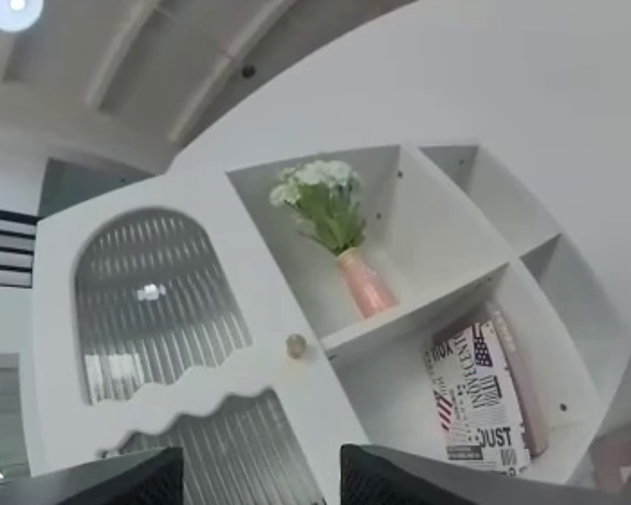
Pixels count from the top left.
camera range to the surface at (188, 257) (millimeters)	300
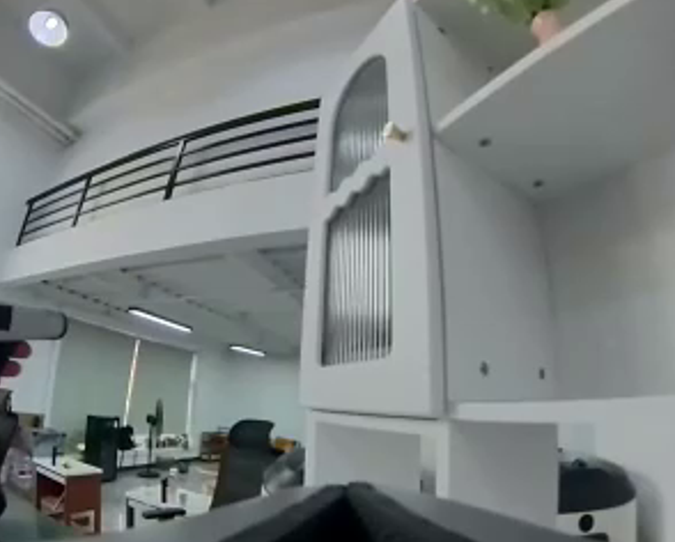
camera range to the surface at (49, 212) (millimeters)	3737
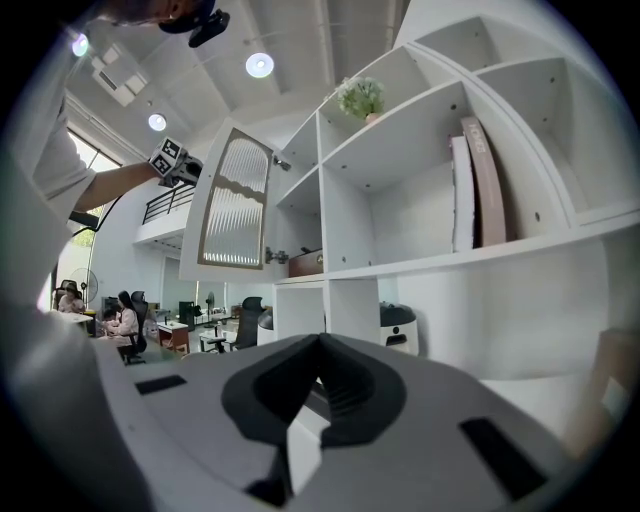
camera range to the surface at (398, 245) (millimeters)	446
